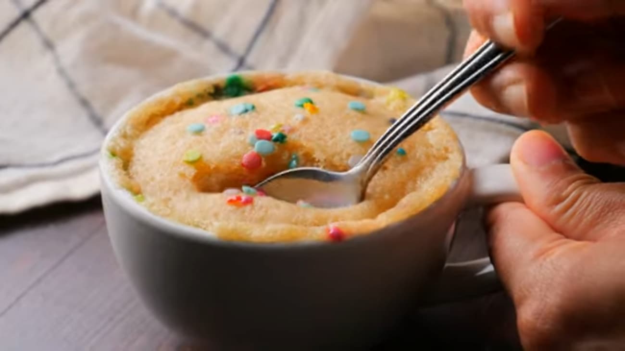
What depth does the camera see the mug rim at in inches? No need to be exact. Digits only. 12
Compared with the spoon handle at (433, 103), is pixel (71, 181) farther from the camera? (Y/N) Y
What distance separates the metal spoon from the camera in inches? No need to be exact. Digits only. 14
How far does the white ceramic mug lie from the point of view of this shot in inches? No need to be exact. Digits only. 12
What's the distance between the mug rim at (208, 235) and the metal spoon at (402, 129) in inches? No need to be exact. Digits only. 3
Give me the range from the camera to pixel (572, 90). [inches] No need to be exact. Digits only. 14
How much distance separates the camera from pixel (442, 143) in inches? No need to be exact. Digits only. 14
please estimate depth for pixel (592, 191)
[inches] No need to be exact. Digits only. 14
